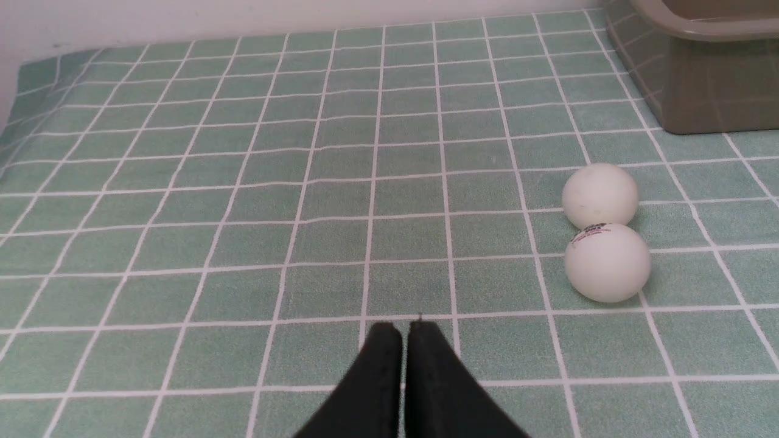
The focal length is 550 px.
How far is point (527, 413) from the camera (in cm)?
24.6
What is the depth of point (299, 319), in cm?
29.5
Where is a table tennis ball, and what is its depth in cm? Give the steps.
Position in the image: (607, 251)
Opposite edges: (607, 224), (607, 302)
Span in the image = 302 - 224 = 78 px
True span ~ 3.8 cm
Depth = focal length * true span / span in the image = 550 * 3.8 / 78 = 26.8 cm
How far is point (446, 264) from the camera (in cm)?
31.3
